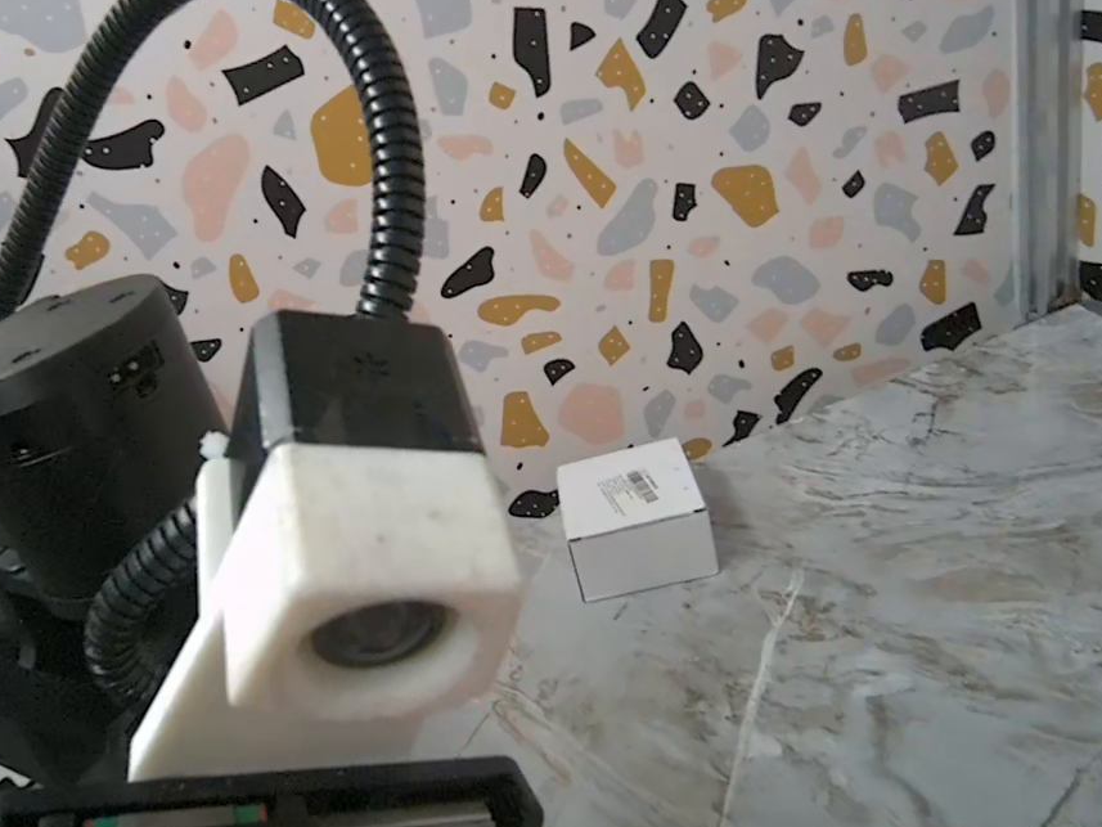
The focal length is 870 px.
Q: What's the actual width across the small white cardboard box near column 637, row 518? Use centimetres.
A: around 9.0 centimetres
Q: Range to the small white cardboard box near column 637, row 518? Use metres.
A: around 0.563 metres
